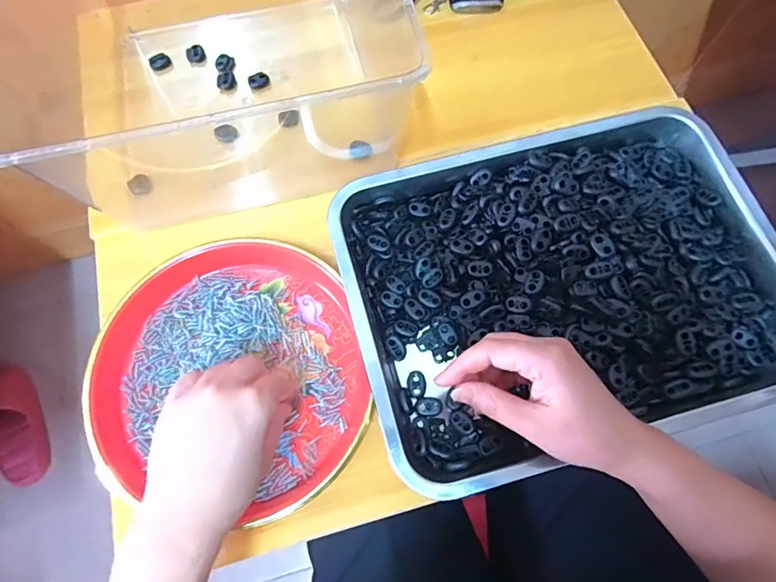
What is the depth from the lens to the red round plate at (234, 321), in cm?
36.0
